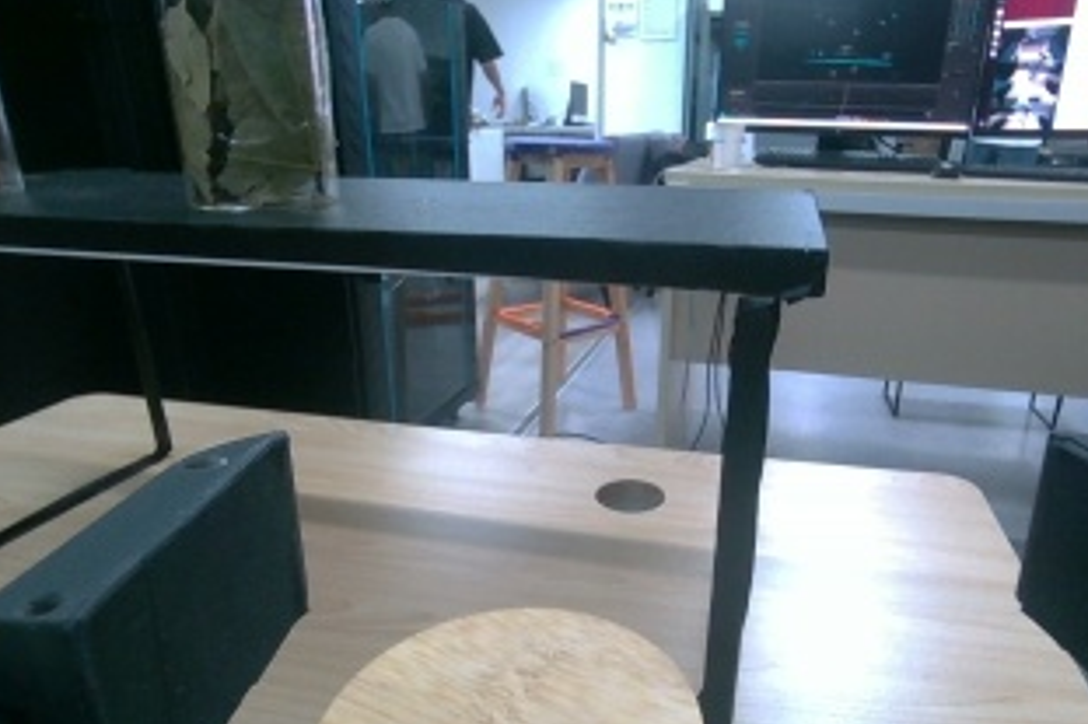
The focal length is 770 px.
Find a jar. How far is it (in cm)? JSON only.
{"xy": [239, 33], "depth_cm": 28.5}
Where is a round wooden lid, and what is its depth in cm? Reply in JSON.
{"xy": [519, 722], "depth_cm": 12.4}
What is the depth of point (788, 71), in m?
1.819
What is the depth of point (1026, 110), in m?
1.709
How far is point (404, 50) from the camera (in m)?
1.639
